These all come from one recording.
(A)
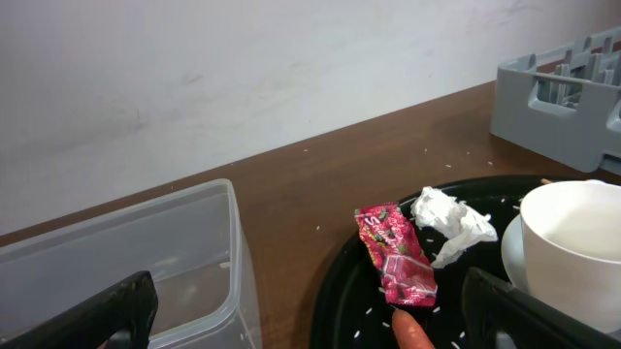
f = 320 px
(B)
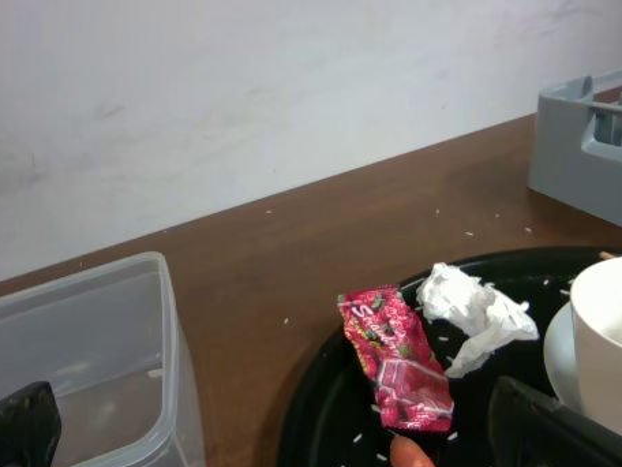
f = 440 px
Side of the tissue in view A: right.
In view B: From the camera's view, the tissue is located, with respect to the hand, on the right.
